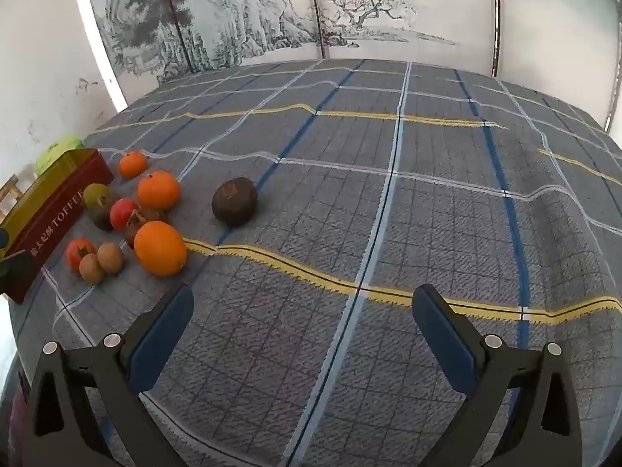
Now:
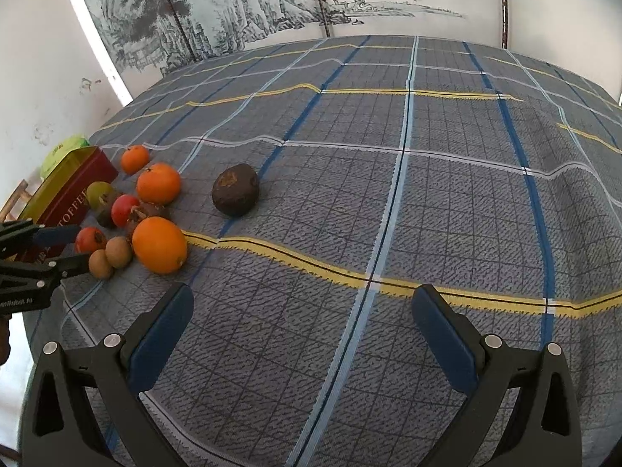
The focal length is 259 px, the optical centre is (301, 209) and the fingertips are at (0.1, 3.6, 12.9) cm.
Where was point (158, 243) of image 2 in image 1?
[160, 246]
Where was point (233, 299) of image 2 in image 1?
[232, 301]
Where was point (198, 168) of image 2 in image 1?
[196, 178]
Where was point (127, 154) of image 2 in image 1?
[125, 159]
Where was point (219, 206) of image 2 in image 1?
[219, 215]
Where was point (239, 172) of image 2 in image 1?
[240, 184]
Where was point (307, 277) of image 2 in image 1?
[302, 283]
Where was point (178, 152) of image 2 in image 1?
[177, 161]
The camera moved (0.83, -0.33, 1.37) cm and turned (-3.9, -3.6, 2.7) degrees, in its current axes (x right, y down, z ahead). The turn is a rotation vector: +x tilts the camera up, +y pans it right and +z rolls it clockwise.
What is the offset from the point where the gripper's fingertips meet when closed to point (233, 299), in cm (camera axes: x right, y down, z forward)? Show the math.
In image 1: (232, 301)
Lens distortion: small
With the camera's turn undone = (232, 301) rotated by (3.9, 3.6, -2.7) degrees = (254, 283)
Disparity in x = 254 − 233 = 21 px
Pixels from centre = 254 − 301 = -47 px
Depth = (focal length × move right − pixels from centre × move ahead) ÷ disparity = (259 × 0.83 − (-47) × 1.37) ÷ 21 = (214.97 − (-64.39)) ÷ 21 = 279.36 ÷ 21 = 13.3 cm
Right of the camera ≈ -3.7 cm
Down from the camera ≈ 4.9 cm
From the fingertips = (right, down, depth) − fingertips = (-3.7, 4.9, 13.3) − (0.1, 3.6, 12.9) = (-3.8, 1.3, 0.4) cm
Between the fingers? maybe
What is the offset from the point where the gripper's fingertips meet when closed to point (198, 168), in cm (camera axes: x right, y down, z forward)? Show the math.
In image 1: (196, 178)
Lens distortion: small
With the camera's turn undone = (196, 178) rotated by (3.9, 3.6, -2.7) degrees = (212, 165)
Disparity in x = 212 − 198 = 14 px
Pixels from centre = 212 − 301 = -89 px
Depth = (focal length × move right − pixels from centre × move ahead) ÷ disparity = (259 × 0.83 − (-89) × 1.37) ÷ 14 = (214.97 − (-121.93)) ÷ 14 = 336.9 ÷ 14 = 24.1 cm
Right of the camera ≈ -10.2 cm
Down from the camera ≈ -4.1 cm
From the fingertips = (right, down, depth) − fingertips = (-10.2, -4.1, 24.1) − (0.1, 3.6, 12.9) = (-10.3, -7.7, 11.2) cm
Between the fingers? no
